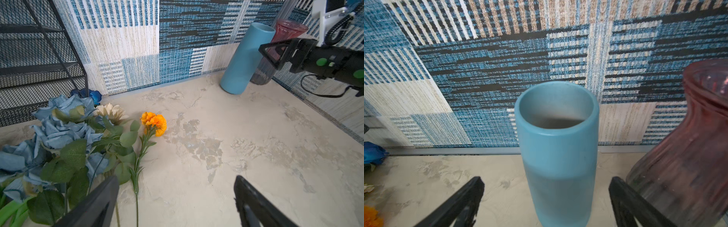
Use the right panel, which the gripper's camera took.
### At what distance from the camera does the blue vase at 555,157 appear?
3.9 inches.

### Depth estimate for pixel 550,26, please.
8.2 inches.

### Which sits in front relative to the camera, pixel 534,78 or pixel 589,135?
Pixel 589,135.

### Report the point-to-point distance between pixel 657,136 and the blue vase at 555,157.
13.4 inches.

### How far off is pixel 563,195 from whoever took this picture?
5.2 inches.

